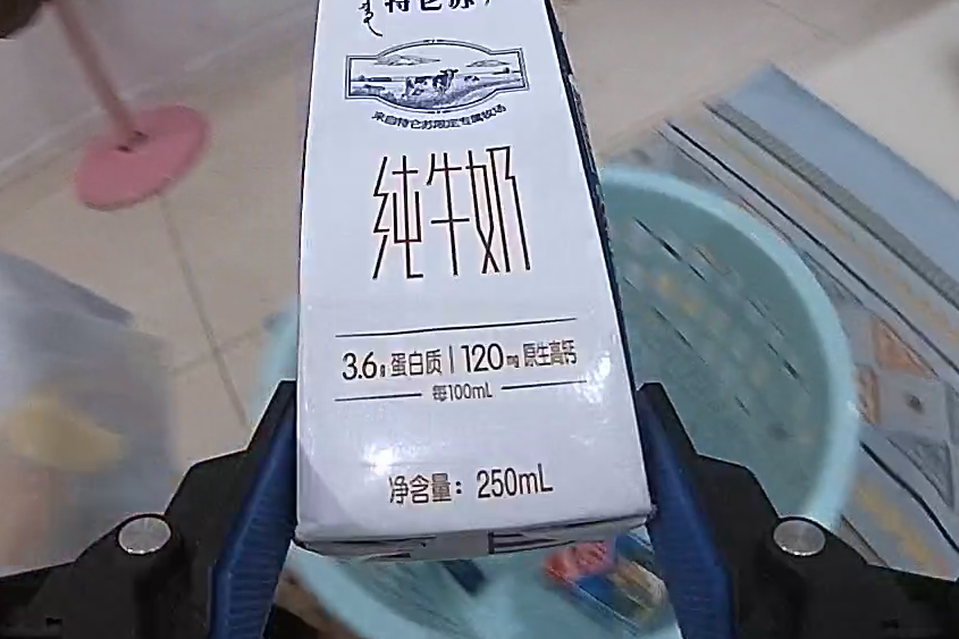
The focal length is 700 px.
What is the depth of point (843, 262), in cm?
61.5
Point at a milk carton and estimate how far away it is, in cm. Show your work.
Location: (468, 268)
Edges: (299, 269), (606, 249)
Apparent size = √((606 - 299)² + (269 - 249)²) = 308 px
True size ≈ 5.4 cm
Depth = focal length × true size / apparent size = 700 × 5.4 / 308 = 12.3 cm
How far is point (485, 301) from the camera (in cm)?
11.6
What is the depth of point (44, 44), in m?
1.467
